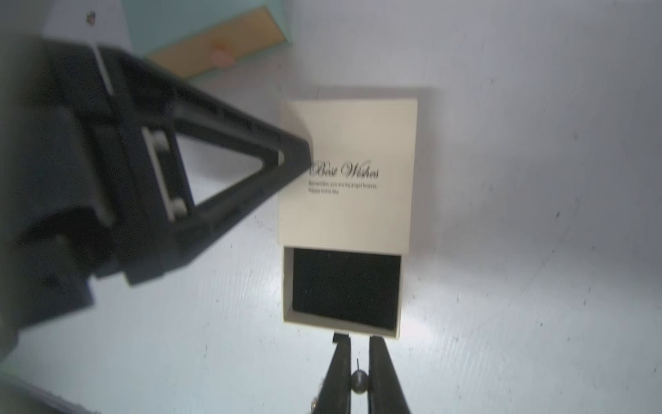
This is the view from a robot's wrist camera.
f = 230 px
Distance from the claw tips to the cream drawer-style jewelry box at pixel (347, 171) is estimated at 0.079 m.
